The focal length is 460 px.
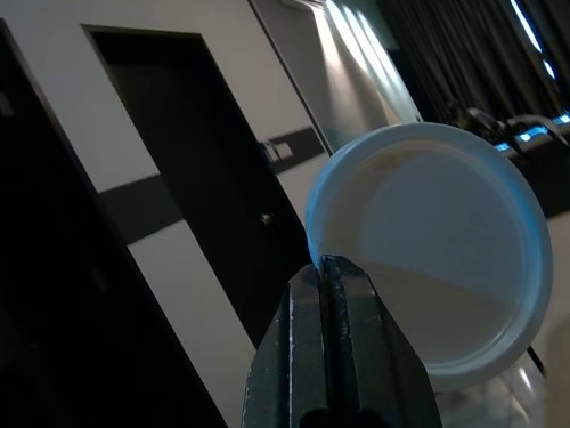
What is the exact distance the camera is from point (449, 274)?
12.8cm

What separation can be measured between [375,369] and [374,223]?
61 millimetres

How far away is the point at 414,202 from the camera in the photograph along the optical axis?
0.13 meters

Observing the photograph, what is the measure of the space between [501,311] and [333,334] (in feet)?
0.22

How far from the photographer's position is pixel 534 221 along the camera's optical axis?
13.0 centimetres

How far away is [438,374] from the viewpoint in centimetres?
11.8

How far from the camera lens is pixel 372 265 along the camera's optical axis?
12.8 centimetres

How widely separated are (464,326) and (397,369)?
0.202 ft

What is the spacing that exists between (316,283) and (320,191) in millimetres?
31

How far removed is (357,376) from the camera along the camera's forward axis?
7.0cm

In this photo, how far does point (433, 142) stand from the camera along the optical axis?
5.16 inches

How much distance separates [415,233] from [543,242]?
3.6cm

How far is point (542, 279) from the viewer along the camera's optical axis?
0.13 m

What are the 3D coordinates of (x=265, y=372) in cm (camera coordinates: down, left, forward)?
(2.5, 0.3, 7.4)

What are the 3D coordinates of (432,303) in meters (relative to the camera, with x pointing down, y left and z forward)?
(0.024, -0.040, 0.127)

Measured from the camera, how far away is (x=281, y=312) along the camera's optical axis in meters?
0.09

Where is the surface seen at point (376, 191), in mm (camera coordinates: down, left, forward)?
(-6, -25, 129)

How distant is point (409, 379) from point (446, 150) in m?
0.08
